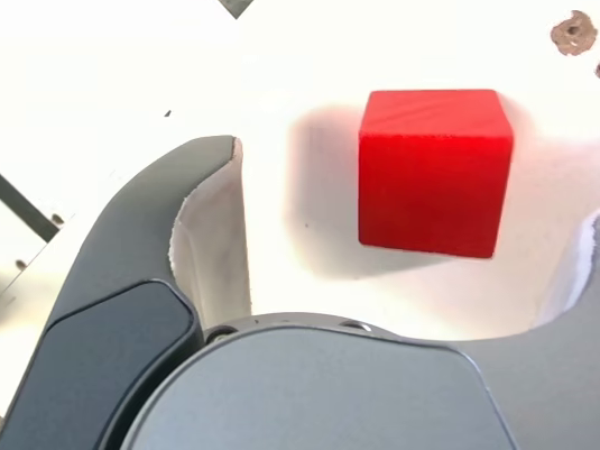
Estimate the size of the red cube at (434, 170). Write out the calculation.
Physical size ≈ 5.2 cm
Edges: (431, 251), (439, 90)
Size in the image = √((439 - 431)² + (251 - 90)²) = 161 px
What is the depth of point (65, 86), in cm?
20.7
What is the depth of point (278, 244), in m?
0.206
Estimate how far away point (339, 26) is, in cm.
15.0
